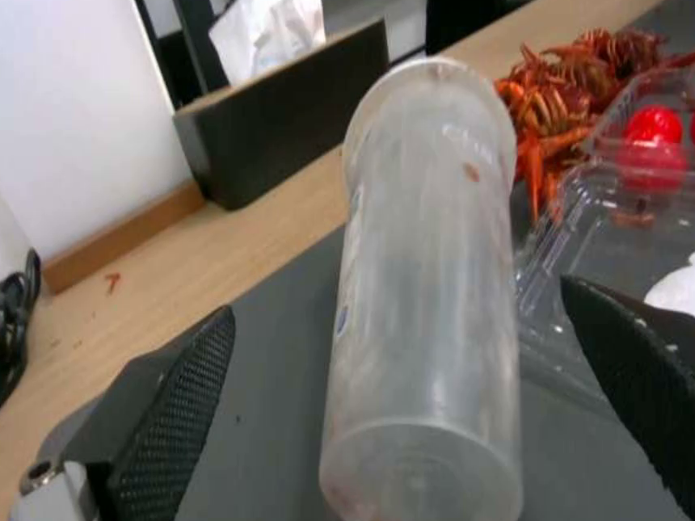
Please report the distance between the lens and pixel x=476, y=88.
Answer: The depth is 18.2 cm.
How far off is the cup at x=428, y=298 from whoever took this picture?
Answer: 12.6 cm or so.
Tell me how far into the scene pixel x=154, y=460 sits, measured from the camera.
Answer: I'd estimate 7.8 cm.
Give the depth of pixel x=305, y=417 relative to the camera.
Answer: I'd say 19.9 cm.
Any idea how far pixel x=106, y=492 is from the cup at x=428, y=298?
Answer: Around 9.1 cm, point to point.
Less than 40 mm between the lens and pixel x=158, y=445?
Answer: no
